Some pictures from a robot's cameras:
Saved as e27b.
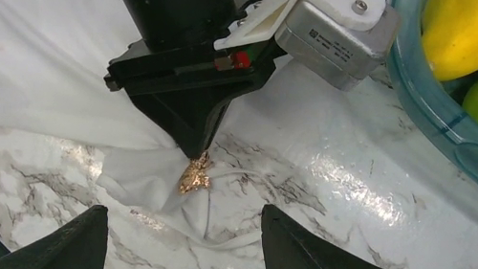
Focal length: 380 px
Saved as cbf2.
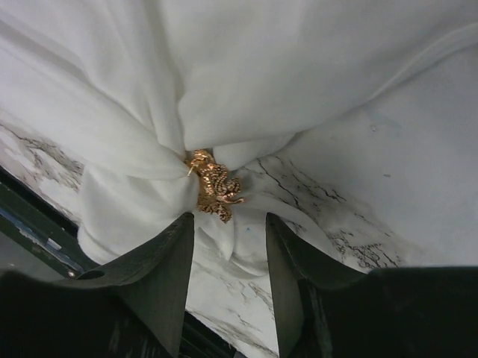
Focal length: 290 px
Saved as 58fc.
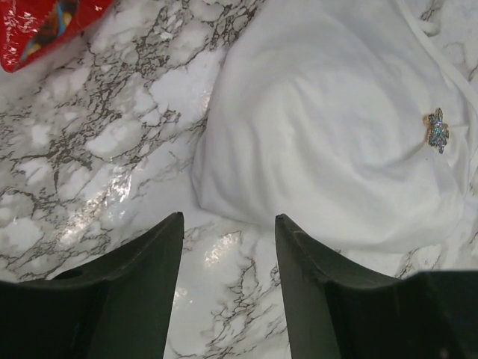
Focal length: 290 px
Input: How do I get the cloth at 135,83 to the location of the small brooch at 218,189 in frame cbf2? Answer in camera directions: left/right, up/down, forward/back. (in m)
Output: 0.031 m to the right, 0.043 m down and 0.022 m forward
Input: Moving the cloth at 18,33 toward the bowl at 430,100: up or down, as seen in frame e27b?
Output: Down
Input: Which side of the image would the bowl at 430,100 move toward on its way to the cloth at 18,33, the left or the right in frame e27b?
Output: Left
